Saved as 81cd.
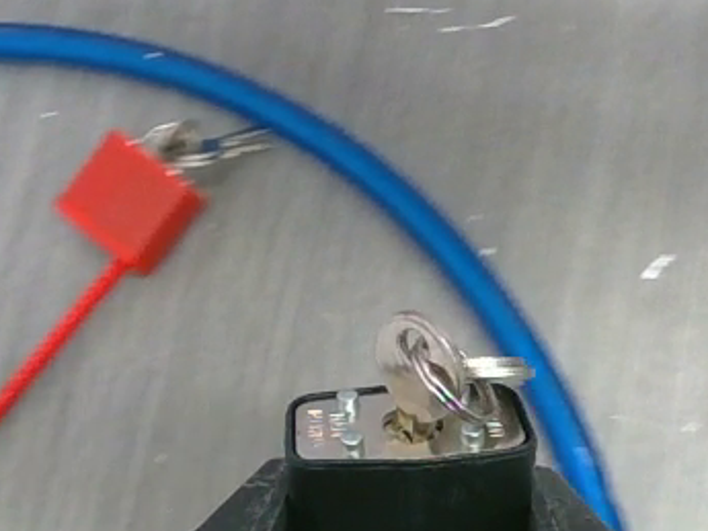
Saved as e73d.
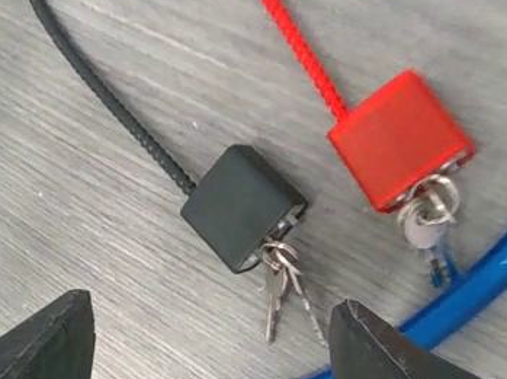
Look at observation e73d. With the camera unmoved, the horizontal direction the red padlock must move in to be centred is left.
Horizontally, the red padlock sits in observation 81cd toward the left.
